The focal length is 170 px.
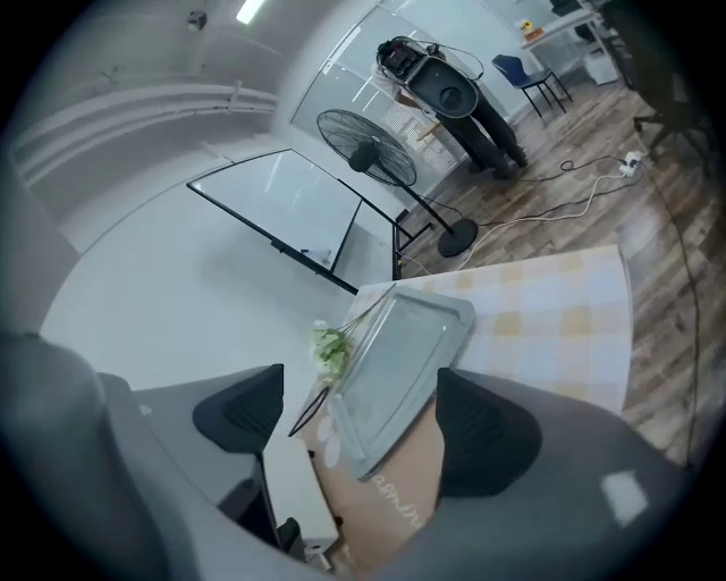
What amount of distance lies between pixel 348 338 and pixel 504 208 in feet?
4.966

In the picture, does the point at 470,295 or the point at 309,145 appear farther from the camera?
the point at 309,145

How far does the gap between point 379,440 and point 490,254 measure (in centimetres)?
128.6

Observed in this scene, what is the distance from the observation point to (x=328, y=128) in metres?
0.895

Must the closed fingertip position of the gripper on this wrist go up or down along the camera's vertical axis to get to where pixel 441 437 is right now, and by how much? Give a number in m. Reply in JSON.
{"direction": "down", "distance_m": 0.119}

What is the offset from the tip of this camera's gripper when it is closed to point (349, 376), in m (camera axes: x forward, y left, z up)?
(0.254, 0.018, -0.153)

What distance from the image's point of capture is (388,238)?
2.178 meters

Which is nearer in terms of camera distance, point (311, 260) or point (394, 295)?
point (394, 295)

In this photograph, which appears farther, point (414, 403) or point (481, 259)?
point (481, 259)

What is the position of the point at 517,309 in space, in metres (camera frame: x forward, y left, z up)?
(0.152, -0.176, -0.027)

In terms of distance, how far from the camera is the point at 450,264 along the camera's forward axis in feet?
4.336

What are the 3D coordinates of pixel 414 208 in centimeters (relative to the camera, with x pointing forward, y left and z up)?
(255.4, -86.2, 124.0)

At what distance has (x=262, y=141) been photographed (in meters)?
1.758

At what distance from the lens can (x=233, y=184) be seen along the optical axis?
736 millimetres

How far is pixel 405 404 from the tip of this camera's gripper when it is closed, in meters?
0.171

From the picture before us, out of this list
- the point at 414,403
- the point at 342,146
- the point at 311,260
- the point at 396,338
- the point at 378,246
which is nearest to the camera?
the point at 414,403

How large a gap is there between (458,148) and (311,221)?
2.407 m

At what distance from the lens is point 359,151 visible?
3.211 feet

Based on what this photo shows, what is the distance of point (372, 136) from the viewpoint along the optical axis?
922 millimetres

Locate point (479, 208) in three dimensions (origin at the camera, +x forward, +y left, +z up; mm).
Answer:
(1308, -1081, 705)

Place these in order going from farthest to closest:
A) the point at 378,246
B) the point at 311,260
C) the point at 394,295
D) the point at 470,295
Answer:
1. the point at 378,246
2. the point at 311,260
3. the point at 394,295
4. the point at 470,295

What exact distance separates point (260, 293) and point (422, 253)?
1530mm

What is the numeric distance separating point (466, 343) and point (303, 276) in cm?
107.6

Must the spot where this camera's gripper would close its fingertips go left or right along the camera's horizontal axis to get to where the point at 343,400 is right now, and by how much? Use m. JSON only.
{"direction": "left", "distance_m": 0.032}

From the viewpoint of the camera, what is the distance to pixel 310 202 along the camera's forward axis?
42.06 inches

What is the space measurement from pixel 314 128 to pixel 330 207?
1.891 metres

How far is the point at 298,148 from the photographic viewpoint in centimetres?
208.7
